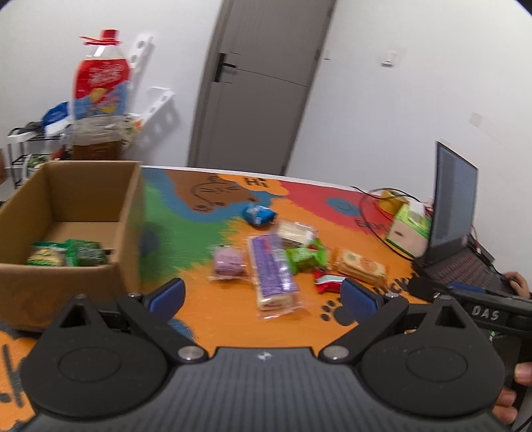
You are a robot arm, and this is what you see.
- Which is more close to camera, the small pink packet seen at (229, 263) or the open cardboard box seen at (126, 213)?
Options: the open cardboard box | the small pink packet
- the open cardboard box
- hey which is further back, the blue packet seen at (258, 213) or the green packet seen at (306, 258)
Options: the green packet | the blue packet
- the blue packet
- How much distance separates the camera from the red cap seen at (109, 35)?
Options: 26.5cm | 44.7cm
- 26.5cm
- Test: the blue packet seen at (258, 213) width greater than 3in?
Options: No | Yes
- No
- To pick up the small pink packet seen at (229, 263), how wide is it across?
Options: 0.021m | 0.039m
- 0.039m
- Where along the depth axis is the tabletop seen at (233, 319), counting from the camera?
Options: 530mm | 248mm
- 248mm
